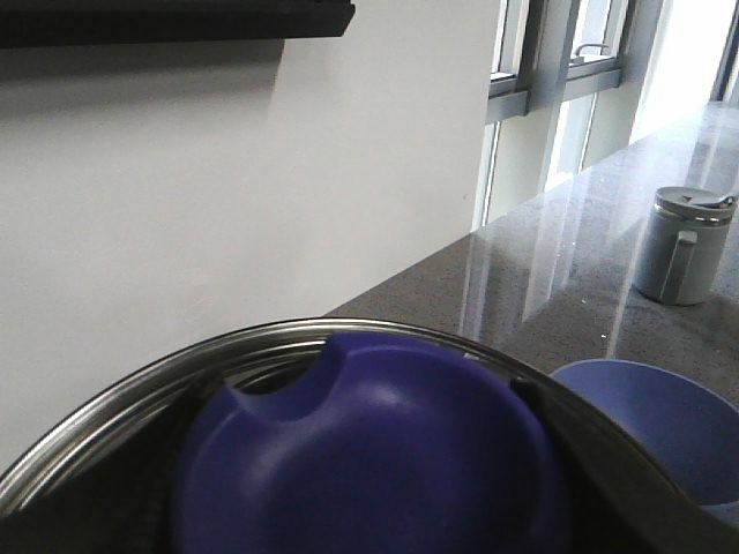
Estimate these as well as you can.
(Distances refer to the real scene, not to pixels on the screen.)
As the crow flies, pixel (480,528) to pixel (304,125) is 46.1cm.
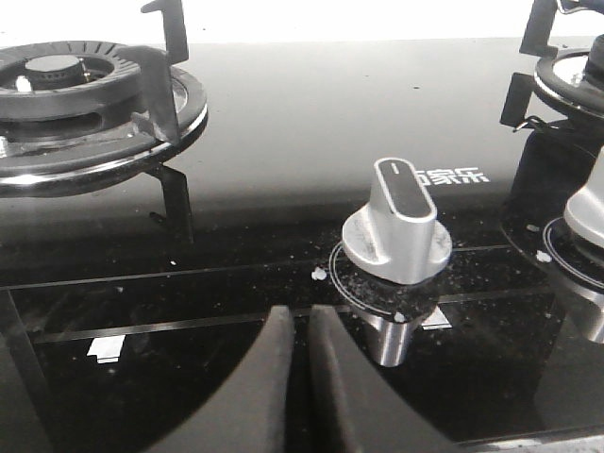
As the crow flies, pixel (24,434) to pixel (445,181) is 20.8cm.
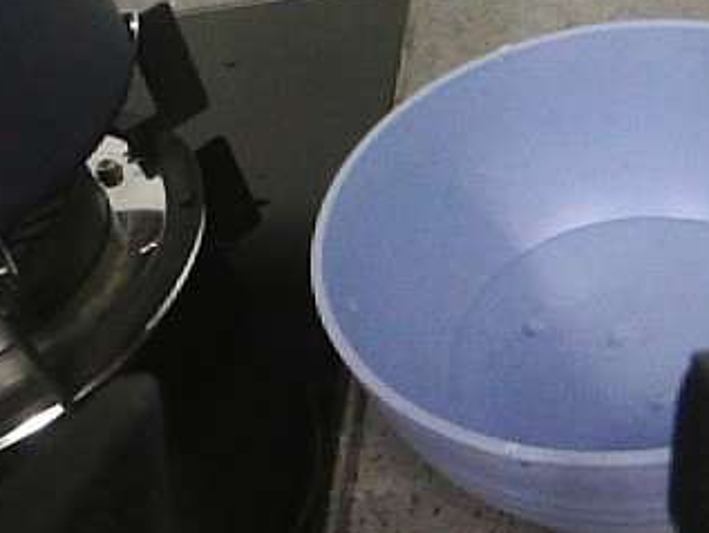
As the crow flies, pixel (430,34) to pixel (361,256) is 19.8cm.
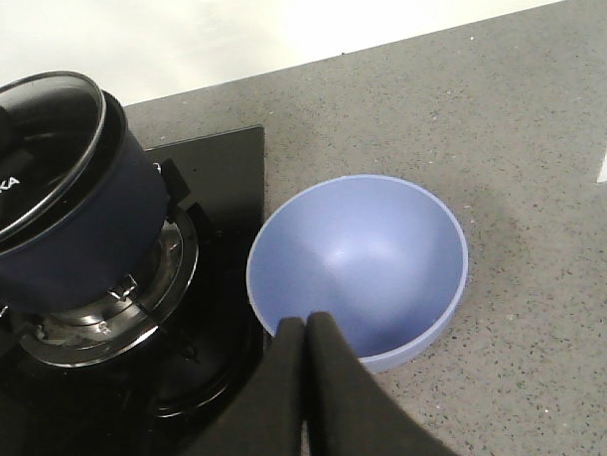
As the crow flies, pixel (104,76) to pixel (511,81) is 46.4cm.
